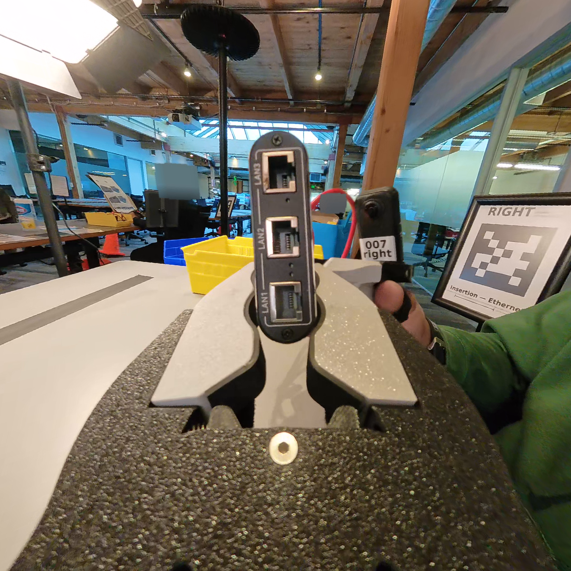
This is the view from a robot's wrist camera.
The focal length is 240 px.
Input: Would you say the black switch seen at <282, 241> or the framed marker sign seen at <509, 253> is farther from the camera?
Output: framed marker sign
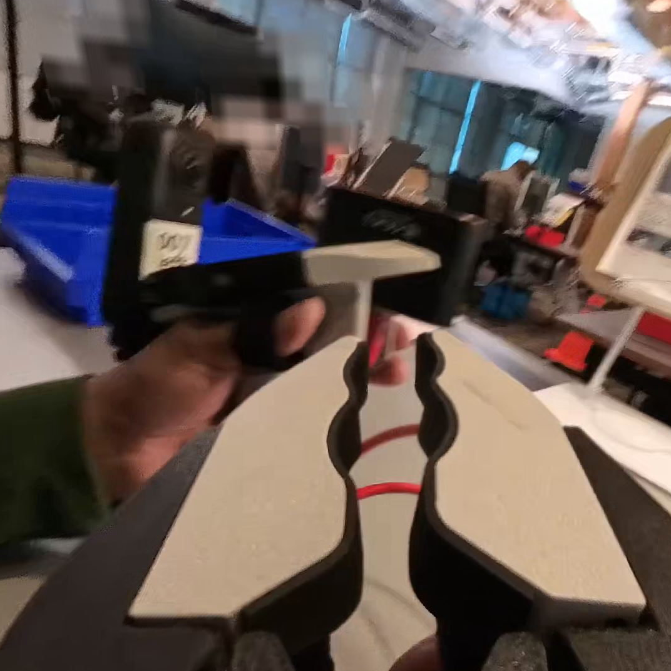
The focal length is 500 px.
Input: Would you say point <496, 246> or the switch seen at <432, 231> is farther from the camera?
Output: point <496, 246>
